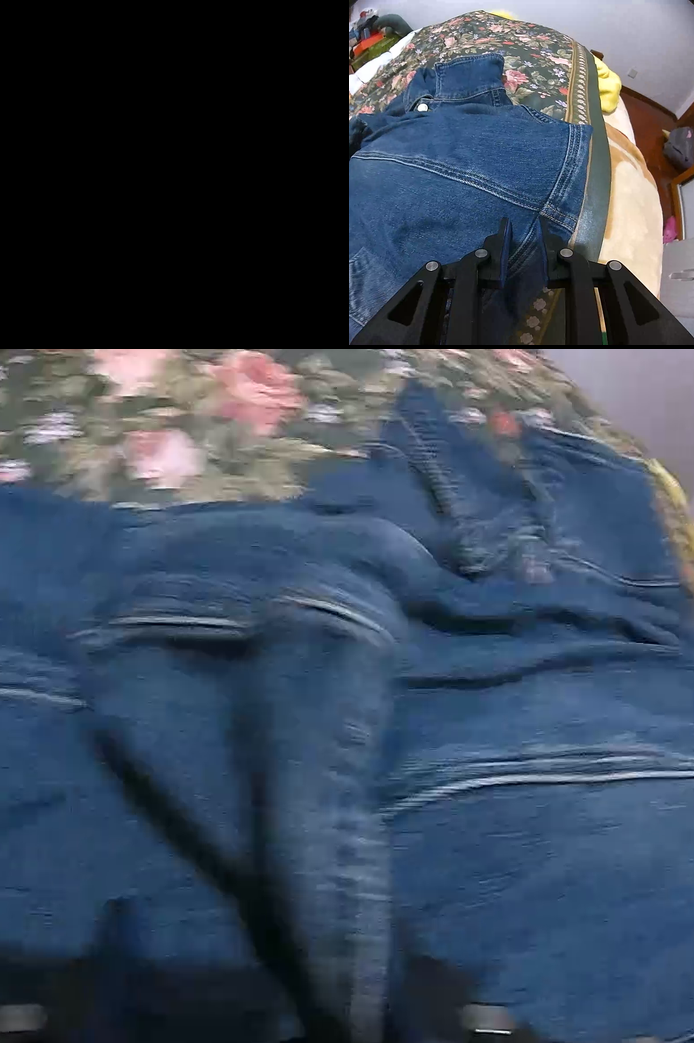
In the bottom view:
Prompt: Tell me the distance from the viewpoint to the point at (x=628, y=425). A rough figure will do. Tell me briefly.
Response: Approximately 64 inches.

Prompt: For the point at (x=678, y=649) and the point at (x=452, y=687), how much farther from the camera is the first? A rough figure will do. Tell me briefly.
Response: Approximately 3 inches.

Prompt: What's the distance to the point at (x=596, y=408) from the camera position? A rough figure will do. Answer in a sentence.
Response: It's 20 inches away.

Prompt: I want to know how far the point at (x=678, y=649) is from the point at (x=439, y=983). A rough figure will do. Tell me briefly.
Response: About 10 inches.

